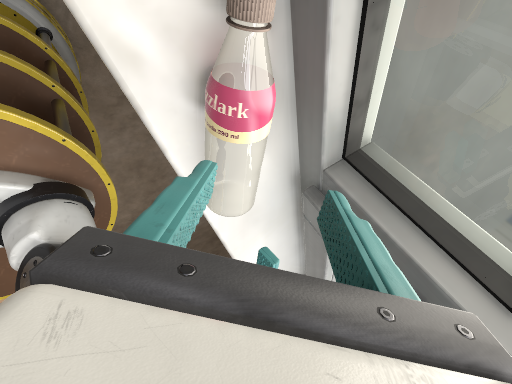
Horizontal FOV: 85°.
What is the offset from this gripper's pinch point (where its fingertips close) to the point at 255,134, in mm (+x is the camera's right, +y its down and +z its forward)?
(-9, -46, 36)

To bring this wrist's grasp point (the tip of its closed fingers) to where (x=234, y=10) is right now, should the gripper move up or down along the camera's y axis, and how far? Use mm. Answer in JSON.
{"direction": "up", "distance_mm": 112}

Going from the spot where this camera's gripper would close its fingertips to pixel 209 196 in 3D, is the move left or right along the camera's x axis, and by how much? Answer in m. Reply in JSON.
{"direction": "left", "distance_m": 0.037}

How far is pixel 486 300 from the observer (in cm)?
22.5

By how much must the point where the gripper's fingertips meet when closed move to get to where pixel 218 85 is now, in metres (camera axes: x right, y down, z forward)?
(-0.035, -0.077, 0.014)

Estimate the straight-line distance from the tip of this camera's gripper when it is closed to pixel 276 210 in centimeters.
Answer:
26.1

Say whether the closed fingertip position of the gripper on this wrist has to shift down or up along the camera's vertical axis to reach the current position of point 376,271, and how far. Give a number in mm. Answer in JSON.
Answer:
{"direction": "down", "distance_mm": 30}

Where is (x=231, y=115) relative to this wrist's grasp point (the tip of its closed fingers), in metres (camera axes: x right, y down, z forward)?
(-0.027, -0.057, 0.020)

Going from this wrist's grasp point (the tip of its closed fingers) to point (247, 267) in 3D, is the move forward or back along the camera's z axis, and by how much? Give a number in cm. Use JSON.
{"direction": "back", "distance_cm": 11.2}

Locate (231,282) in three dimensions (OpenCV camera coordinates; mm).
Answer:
(-6, 22, 67)

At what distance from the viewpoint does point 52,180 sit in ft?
1.854

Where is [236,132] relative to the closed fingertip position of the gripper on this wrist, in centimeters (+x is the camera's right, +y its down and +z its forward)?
(-2.4, -4.6, 3.0)

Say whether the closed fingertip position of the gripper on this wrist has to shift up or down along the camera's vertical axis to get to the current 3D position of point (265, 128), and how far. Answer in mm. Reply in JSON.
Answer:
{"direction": "up", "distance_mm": 52}

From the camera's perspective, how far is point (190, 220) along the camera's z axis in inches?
5.00

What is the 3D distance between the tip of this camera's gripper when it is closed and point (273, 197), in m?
0.227

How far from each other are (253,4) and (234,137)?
8.8cm

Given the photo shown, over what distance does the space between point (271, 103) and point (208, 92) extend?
0.158ft

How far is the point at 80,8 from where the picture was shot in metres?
0.160

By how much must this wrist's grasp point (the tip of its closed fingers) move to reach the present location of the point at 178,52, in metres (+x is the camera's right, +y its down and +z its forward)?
(-0.065, -0.102, 0.018)
